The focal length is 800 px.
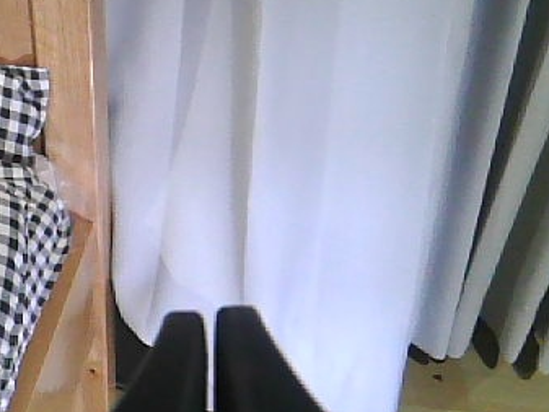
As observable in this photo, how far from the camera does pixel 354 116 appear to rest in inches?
37.89

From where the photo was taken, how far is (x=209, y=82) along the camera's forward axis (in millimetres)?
950

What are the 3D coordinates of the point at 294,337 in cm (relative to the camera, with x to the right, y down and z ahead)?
(2.5, 17.7, 110.3)

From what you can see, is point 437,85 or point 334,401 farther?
point 334,401

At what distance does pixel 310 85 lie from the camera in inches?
36.62

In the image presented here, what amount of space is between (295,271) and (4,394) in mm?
460

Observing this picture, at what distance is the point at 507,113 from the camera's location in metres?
1.100

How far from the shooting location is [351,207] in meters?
1.021

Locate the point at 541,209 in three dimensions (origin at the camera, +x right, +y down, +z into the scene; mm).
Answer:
(385, 3, 1215)

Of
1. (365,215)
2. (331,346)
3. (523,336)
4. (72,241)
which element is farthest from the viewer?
(523,336)

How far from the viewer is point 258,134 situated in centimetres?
92.0

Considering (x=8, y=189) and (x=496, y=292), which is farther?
(x=496, y=292)

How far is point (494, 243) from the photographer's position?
47.56 inches

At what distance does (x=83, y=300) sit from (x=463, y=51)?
52.2cm

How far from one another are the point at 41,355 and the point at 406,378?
2.442ft

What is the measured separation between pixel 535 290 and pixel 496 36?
44.1 cm

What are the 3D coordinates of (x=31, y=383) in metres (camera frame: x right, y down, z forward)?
(-0.225, 0.165, 0.744)

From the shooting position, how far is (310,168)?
3.242 ft

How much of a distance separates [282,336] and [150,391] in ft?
3.315

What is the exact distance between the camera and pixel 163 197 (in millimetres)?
1015

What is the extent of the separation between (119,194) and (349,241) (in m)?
0.298

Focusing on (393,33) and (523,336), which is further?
(523,336)

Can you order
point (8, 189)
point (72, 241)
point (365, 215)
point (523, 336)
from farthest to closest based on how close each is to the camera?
point (523, 336) > point (365, 215) > point (72, 241) > point (8, 189)
